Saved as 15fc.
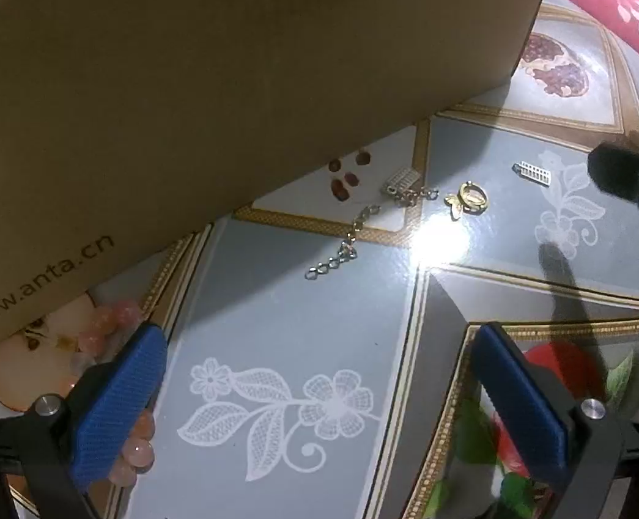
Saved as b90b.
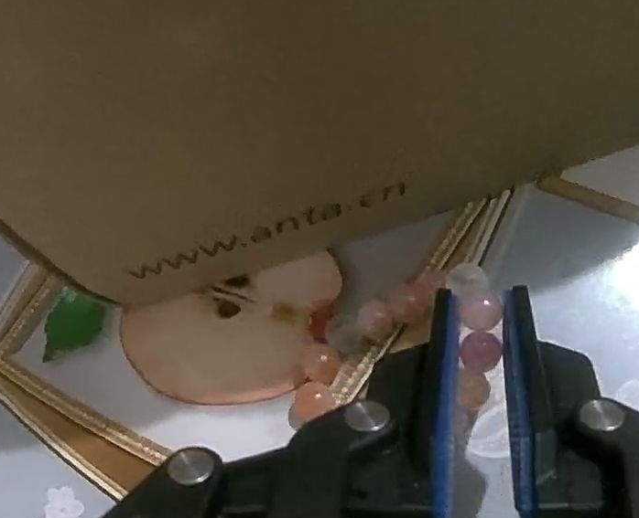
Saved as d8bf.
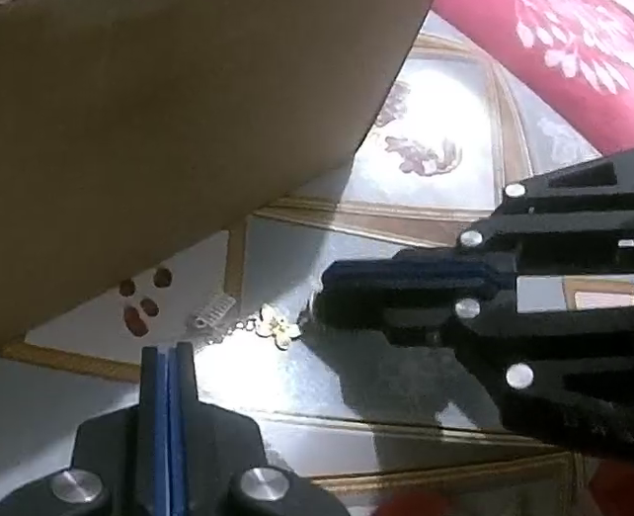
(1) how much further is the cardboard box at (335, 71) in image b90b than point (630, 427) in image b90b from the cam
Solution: 26mm
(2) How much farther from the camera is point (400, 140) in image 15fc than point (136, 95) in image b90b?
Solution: 60mm
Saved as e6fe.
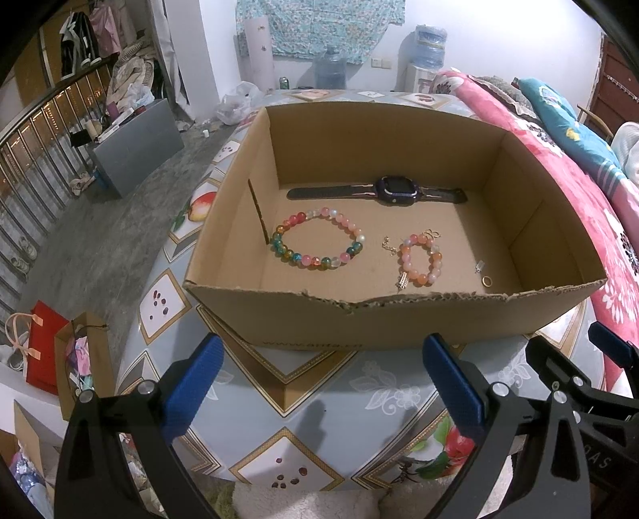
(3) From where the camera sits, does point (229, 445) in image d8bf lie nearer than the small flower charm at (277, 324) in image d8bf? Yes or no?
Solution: yes
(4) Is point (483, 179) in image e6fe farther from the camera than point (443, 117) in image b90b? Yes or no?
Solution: yes
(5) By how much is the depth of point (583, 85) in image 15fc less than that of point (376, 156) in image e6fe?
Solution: 111mm
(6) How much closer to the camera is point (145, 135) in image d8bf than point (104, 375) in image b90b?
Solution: 31mm
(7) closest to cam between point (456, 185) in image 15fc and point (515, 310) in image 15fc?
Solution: point (515, 310) in image 15fc
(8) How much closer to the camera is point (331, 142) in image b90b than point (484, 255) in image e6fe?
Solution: 122mm
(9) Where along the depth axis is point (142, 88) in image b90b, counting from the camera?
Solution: 88mm
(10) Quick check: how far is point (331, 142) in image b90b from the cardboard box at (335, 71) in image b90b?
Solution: 21mm
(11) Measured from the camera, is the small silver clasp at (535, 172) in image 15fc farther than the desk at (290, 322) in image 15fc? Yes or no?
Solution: yes
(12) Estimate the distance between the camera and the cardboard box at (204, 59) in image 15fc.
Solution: 76mm
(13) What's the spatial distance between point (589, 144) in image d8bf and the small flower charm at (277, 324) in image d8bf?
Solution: 220mm
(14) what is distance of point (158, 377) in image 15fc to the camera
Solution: 102mm
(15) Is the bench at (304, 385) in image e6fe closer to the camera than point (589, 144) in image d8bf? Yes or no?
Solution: yes
